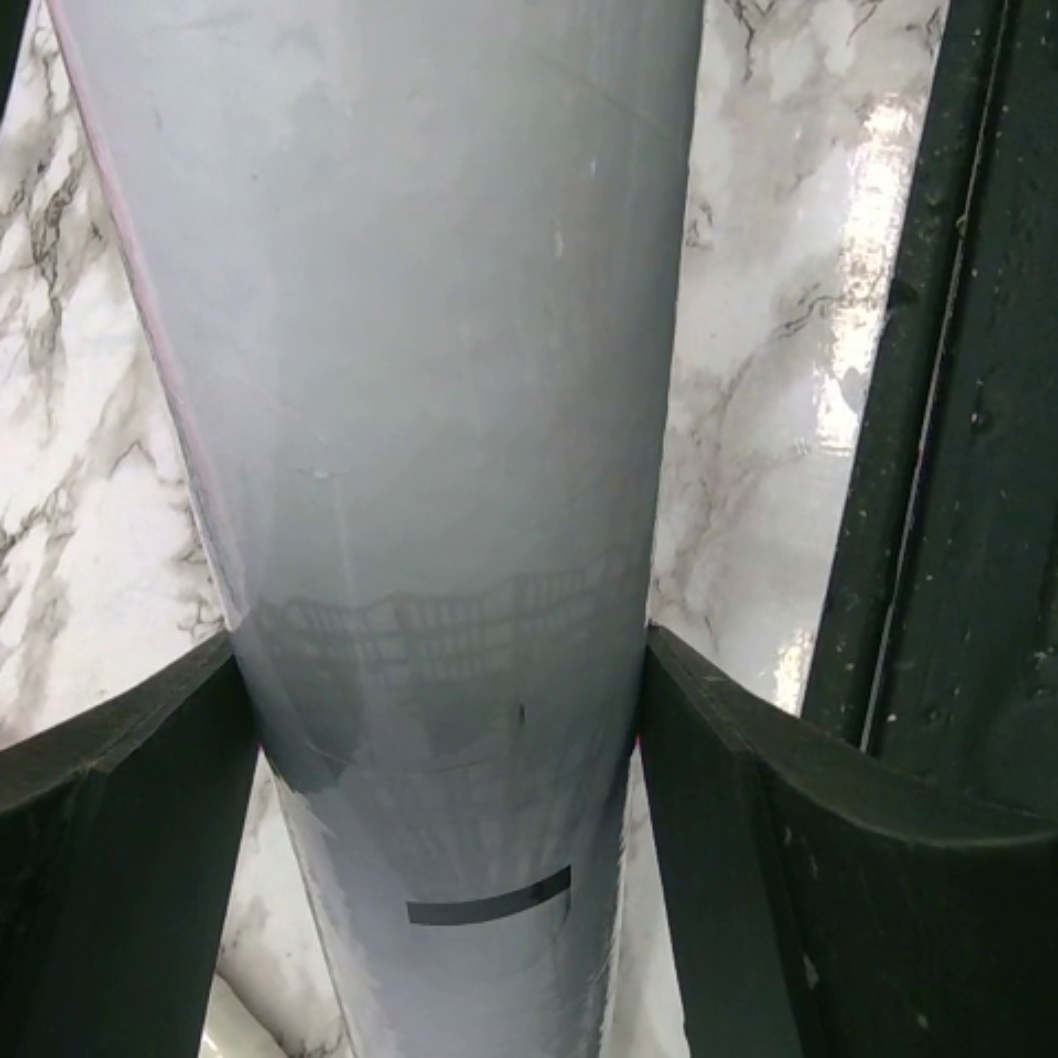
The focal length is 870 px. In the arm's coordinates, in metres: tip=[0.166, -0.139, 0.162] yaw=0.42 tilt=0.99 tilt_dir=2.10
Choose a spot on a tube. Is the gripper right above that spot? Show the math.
Tube: at (397, 210)
Where the gripper would land: (451, 648)
Error right in the picture: about 0.012 m (measured parallel to the ground, though from here the point appears left of the landing spot)
Error up in the picture: about 0.039 m
Picture right, in the arm's axes = (cos(yaw), sin(yaw)) = (cos(0.42), sin(0.42)) = (0.913, 0.408)
Picture up, in the arm's axes = (-sin(yaw), cos(yaw)) = (-0.408, 0.913)
Move = error right * picture right + error up * picture up = 0.012 * (0.913, 0.408) + 0.039 * (-0.408, 0.913) = (-0.005, 0.041) m
Target = tip + move = (0.166, -0.139) + (-0.005, 0.041) = (0.161, -0.098) m
Length of the move = sqrt((-0.005)^2 + 0.041^2) = 0.041 m
Lined up (within 0.02 m)? 0.041 >= 0.02, so no
